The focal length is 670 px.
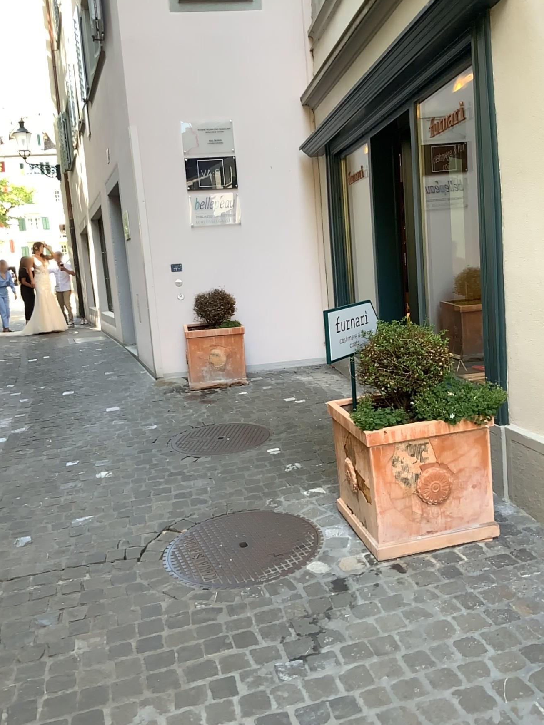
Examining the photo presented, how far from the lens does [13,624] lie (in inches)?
102

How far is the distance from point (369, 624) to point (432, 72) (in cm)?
275

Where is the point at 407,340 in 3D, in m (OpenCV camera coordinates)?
(0.57, -0.09, 2.83)

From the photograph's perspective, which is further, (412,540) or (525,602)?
(412,540)

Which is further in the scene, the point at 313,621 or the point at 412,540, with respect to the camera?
the point at 412,540

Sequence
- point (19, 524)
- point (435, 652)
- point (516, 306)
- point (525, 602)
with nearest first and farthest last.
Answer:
point (435, 652)
point (525, 602)
point (516, 306)
point (19, 524)

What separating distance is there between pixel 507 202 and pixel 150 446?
277 centimetres

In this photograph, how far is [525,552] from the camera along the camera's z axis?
2.72 m

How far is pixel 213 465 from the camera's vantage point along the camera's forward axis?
409cm

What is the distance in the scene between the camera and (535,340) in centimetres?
292

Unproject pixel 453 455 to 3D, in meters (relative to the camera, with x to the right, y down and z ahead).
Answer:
(0.76, 0.39, 2.77)

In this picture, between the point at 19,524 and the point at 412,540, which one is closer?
the point at 412,540

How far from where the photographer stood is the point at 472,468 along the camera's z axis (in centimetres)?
280

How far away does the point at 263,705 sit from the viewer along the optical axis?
2.02 metres

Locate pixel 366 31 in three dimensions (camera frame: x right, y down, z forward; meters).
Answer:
(0.66, -2.30, 4.60)

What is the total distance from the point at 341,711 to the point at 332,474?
1.85 m

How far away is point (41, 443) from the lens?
484 cm

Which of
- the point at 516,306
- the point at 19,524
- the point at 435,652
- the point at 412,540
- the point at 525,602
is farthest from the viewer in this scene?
the point at 19,524

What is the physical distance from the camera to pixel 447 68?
10.9 ft

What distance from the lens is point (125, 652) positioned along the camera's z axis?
7.68 feet

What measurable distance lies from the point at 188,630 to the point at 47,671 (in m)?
0.49

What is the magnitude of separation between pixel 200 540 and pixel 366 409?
100 cm

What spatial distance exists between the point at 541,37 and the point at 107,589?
2.78 metres
